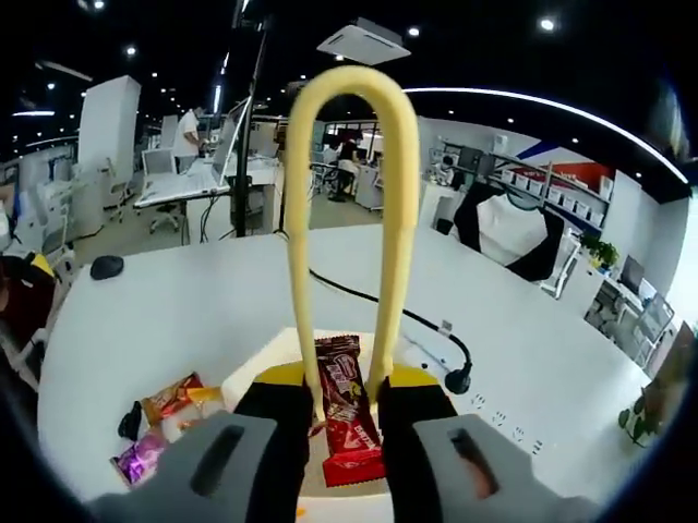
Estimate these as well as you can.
The camera is separated from pixel x=290, y=390 by 78 mm.
The red-wrapped snack bar at x=341, y=409 lies at roughly 98 mm from the camera.
Looking through the camera, the pale shallow container at x=256, y=361 is about 211 mm away.
Between pixel x=195, y=208 and pixel x=200, y=144, the one lying at greater depth is pixel x=200, y=144.
Of the two, pixel x=458, y=122 and pixel x=464, y=345, the one nearest the camera is pixel x=464, y=345.
Of the two, pixel x=239, y=362 and pixel x=244, y=119, the one nearest the camera is pixel x=239, y=362.
The actual distance between pixel x=458, y=122 and pixel x=464, y=345 is close to 5723 mm.
